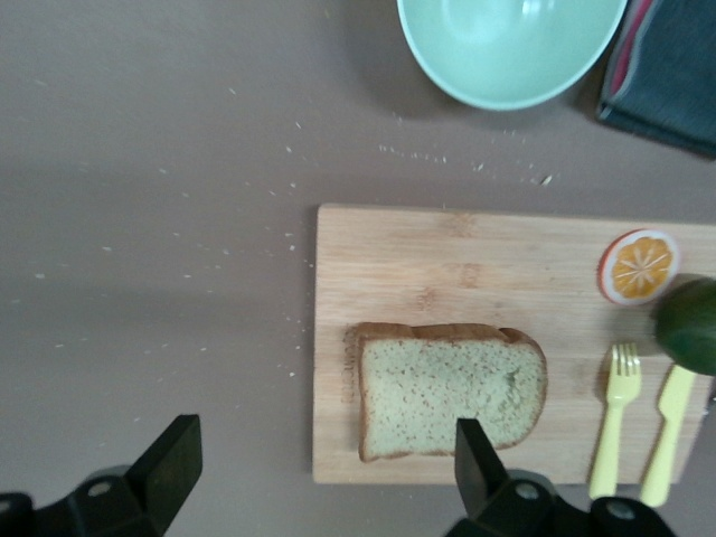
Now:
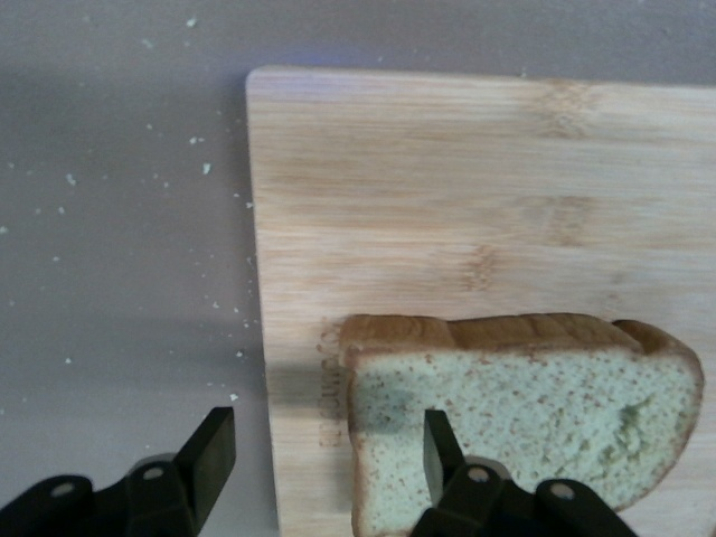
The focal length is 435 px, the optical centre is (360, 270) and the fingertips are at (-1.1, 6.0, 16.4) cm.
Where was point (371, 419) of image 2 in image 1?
[371, 378]
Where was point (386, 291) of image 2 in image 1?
[379, 310]
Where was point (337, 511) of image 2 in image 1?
[349, 450]
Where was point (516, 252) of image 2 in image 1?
[444, 290]
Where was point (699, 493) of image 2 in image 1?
[572, 443]
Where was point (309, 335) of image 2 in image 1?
[339, 333]
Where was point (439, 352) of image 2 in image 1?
[405, 339]
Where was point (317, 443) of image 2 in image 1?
[339, 400]
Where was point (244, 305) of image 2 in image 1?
[303, 319]
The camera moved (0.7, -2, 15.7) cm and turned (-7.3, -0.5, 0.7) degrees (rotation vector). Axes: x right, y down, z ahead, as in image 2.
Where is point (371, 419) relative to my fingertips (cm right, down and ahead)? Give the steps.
Same point in image 1: (371, 378)
Lens distortion: small
With the camera's turn undone = (371, 378) rotated by (7.3, 0.5, -0.7) degrees = (375, 321)
Parallax in y = 321 − 419 = -98 px
Pixels from centre = 321 − 270 = 51 px
Depth = (focal length × move down − pixels from centre × move ahead) / parallax = (435 × (-2) − 51 × 15.7) / (-98) = (-870 − 800.7) / (-98) = -1670.7 / (-98) = 17.0 cm
Right of the camera = (x − centre x) × depth / focal length = (371 − 360) × 17.0 / 435 = 0.4 cm
Down from the camera = (y − centre y) × depth / focal length = (419 − 270) × 17.0 / 435 = 5.8 cm
Offset = (right, down, depth) − fingertips = (0.4, 5.8, 17.0) − (-1.1, 6.0, 16.4) = (1.5, -0.2, 0.6) cm
Is that point where the fingertips would close? maybe
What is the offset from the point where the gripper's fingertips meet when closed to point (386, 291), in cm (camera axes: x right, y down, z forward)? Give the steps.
Same point in image 1: (379, 310)
Lens distortion: small
With the camera's turn undone = (379, 310) rotated by (7.3, 0.5, -0.7) degrees = (383, 254)
Parallax in y = 254 − 291 = -37 px
Pixels from centre = 254 − 270 = -16 px
Depth = (focal length × move down − pixels from centre × move ahead) / parallax = (435 × (-2) − (-16) × 15.7) / (-37) = (-870 − (-251.2)) / (-37) = -618.8 / (-37) = 16.7 cm
Right of the camera = (x − centre x) × depth / focal length = (386 − 360) × 16.7 / 435 = 1.0 cm
Down from the camera = (y − centre y) × depth / focal length = (291 − 270) × 16.7 / 435 = 0.8 cm
Offset = (right, down, depth) − fingertips = (1.0, 0.8, 16.7) − (-1.1, 6.0, 16.4) = (2.1, -5.2, 0.3) cm
Is that point where the fingertips would close? no
